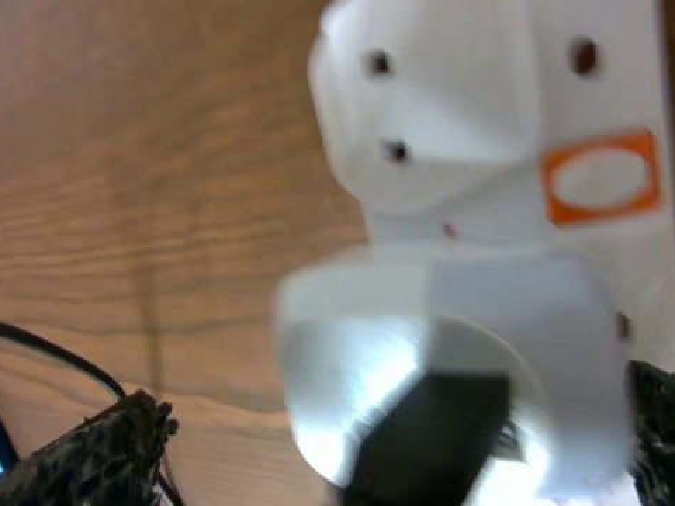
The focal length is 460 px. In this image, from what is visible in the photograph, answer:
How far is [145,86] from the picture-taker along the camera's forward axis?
17.1 centimetres

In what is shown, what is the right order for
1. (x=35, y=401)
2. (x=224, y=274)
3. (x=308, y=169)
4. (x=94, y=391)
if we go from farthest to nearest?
(x=35, y=401), (x=94, y=391), (x=224, y=274), (x=308, y=169)

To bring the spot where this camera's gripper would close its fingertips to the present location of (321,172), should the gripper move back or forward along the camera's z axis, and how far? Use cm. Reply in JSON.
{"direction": "forward", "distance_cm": 5.0}

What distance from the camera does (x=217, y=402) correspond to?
201 millimetres

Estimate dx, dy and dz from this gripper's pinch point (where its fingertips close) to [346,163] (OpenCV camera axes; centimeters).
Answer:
(-0.4, -5.5, 1.0)

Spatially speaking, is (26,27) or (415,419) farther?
(26,27)

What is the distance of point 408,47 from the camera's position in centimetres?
9.2

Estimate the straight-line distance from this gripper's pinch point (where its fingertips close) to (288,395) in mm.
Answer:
18

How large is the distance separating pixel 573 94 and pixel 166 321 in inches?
7.03

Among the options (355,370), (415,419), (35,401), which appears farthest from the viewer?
(35,401)

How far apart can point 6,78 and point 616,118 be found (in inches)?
9.52

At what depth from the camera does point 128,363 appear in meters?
0.226

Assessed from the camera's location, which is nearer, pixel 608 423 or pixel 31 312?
pixel 608 423

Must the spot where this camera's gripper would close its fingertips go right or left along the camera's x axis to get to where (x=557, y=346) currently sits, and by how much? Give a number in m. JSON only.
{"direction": "right", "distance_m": 0.027}

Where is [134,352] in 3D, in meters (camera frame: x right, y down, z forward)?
(-0.095, 0.047, 0.221)

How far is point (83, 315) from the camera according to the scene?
23.3 cm

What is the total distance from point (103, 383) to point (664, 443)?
246mm

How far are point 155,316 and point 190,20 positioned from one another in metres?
0.121

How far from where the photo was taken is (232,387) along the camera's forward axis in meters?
0.194

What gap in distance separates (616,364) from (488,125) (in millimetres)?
49

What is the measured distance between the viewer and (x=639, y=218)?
0.085m

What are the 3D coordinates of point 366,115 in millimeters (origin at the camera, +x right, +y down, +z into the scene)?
(6, -30, 100)

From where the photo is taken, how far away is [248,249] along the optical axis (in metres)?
0.168

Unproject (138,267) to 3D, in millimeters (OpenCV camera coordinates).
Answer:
(-85, 6, 202)

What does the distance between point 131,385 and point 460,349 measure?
206 mm

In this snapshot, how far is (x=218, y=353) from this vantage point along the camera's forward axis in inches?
7.55

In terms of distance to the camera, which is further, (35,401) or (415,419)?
(35,401)
